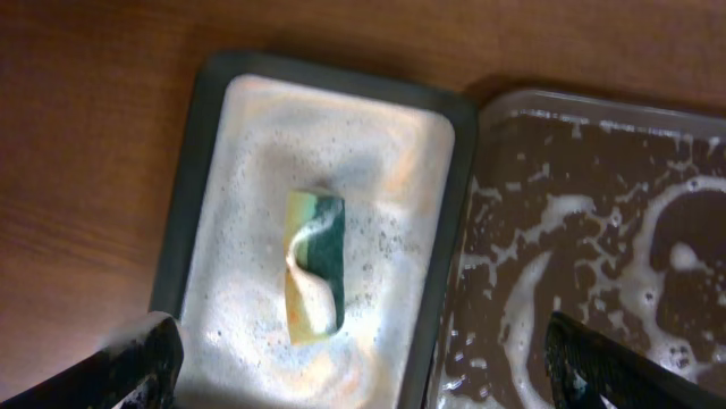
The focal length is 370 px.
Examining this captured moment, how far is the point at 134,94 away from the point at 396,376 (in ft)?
0.963

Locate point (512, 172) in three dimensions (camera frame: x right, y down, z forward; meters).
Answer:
(0.112, -0.025, 0.276)

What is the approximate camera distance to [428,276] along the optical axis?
10.68 inches

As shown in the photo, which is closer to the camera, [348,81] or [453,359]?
[348,81]

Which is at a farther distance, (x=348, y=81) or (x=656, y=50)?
(x=656, y=50)

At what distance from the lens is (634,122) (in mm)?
273

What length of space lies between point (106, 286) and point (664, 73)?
459 millimetres

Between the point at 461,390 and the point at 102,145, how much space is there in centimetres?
33.3

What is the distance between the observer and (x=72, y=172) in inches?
11.12

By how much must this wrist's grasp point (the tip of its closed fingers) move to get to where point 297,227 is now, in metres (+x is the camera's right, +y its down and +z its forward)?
(-0.040, -0.020, 0.132)

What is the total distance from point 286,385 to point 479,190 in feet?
0.677

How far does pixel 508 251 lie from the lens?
276 millimetres

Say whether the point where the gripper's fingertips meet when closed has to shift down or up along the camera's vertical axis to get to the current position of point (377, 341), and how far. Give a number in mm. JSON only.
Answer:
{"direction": "down", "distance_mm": 67}

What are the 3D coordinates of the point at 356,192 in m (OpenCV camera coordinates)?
(-0.005, -0.010, 0.274)

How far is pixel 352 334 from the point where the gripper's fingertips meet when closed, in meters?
0.190

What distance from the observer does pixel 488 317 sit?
0.276m

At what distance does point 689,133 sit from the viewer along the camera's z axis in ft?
0.897

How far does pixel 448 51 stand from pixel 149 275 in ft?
0.940

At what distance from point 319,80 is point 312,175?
0.068 meters

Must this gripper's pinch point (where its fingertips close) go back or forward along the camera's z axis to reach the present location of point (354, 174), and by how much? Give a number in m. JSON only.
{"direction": "forward", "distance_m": 0.179}

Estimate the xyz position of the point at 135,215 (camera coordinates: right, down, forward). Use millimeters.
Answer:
(-176, 7, 282)

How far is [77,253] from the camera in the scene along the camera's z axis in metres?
0.282

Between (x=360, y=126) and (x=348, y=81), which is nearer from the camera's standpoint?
(x=348, y=81)

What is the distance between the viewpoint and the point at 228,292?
276 mm

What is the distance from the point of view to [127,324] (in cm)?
28.1
